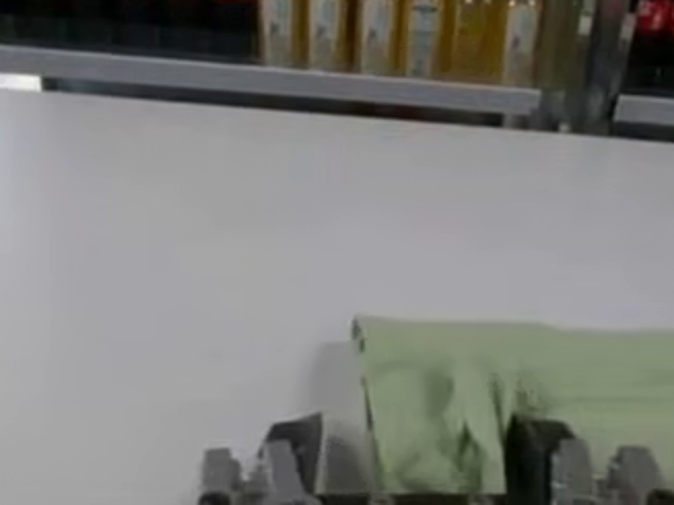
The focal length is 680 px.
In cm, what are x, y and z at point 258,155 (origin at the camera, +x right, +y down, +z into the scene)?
(-5.7, -7.1, 50.1)

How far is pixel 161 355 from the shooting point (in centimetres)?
28.5

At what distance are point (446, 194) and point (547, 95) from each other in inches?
25.43

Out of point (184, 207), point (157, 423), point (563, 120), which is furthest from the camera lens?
point (563, 120)

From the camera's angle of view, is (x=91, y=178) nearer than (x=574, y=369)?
No

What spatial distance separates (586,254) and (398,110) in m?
0.87

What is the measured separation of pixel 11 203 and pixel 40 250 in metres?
0.07

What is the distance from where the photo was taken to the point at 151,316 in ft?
1.02

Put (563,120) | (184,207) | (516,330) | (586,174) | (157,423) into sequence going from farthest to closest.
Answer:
(563,120), (586,174), (184,207), (516,330), (157,423)

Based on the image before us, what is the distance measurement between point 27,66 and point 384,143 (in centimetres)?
75.7

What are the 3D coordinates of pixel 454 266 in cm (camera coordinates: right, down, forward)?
(6.4, 0.8, 36.7)

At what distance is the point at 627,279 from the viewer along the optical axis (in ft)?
1.20

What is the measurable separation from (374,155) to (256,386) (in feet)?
0.93

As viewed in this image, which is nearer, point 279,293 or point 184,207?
point 279,293

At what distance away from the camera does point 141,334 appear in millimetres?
298

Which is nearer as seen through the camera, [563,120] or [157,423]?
[157,423]

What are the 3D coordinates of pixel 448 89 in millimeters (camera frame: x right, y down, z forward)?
(172, -250, 1035)

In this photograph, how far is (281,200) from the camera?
43.2 centimetres

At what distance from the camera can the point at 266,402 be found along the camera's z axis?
26.3cm

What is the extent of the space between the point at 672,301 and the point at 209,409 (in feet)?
0.81

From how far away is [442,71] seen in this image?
105.9cm

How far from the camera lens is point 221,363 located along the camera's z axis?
0.28 metres

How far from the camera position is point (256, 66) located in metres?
1.05
